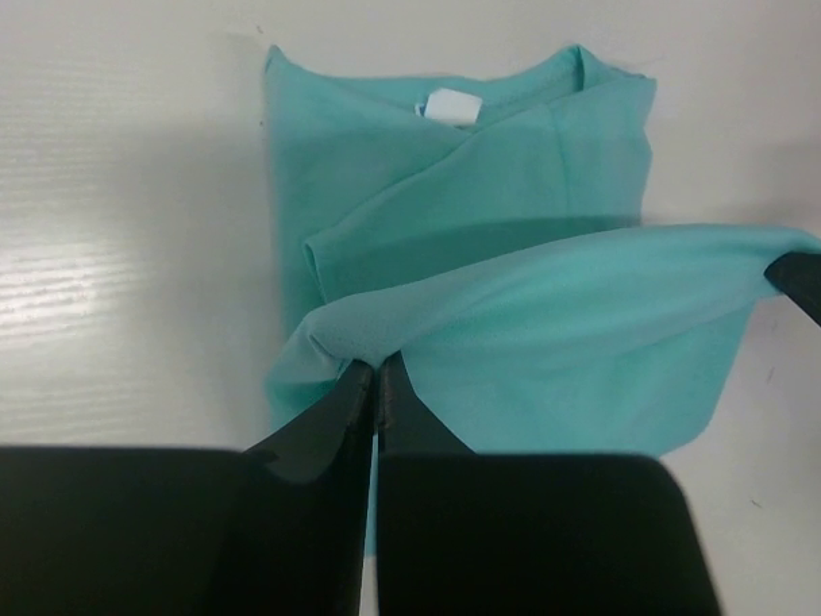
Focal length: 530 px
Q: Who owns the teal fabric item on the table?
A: I can't tell from the photo who owns it.
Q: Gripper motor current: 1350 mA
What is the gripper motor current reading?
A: 1350 mA
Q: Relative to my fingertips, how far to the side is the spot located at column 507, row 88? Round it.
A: right by 6 centimetres
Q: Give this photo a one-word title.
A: Fabric
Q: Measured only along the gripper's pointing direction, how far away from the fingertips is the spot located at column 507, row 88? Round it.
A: 17 centimetres
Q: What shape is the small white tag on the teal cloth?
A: Roughly rectangular
